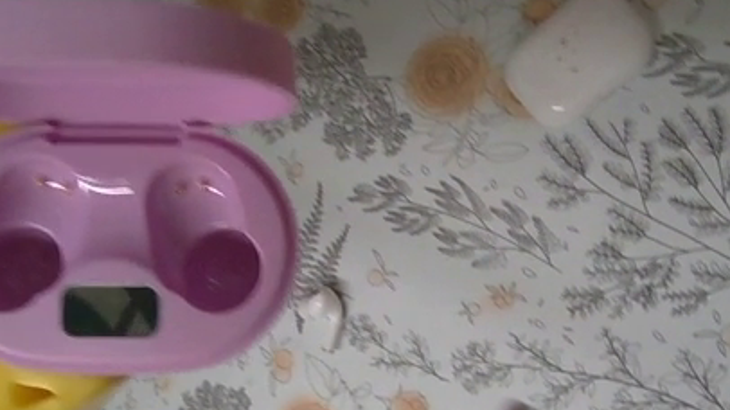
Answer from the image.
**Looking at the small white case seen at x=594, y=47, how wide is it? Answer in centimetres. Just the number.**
5.8

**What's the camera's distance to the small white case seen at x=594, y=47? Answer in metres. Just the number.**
0.294

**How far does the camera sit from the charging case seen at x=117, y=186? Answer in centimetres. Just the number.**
11.2

